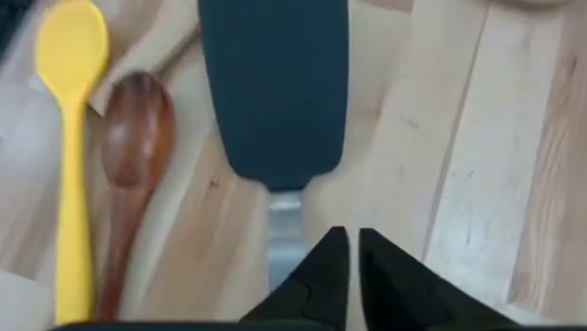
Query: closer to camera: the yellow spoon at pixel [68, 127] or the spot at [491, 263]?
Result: spot at [491, 263]
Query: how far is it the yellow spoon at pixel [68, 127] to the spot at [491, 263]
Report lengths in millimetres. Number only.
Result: 237
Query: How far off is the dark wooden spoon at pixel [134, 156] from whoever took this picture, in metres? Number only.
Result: 0.214
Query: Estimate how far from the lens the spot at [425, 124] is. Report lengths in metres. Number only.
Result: 0.213
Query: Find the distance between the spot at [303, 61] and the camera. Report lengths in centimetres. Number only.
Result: 20.1
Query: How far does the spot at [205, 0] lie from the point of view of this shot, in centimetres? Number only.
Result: 20.5
